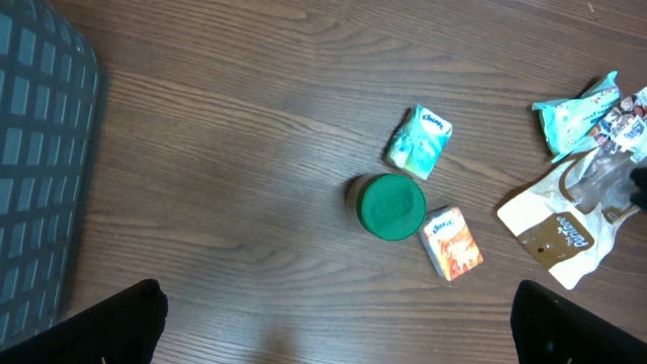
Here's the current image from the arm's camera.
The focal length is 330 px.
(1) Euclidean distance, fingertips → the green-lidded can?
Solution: Around 22.9 cm
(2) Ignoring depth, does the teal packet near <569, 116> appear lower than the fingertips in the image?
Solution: No
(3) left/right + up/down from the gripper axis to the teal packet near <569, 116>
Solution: Right 29.8 cm, down 3.0 cm
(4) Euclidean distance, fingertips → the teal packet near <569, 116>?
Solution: Around 43.9 cm
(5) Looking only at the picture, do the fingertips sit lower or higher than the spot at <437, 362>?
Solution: Higher
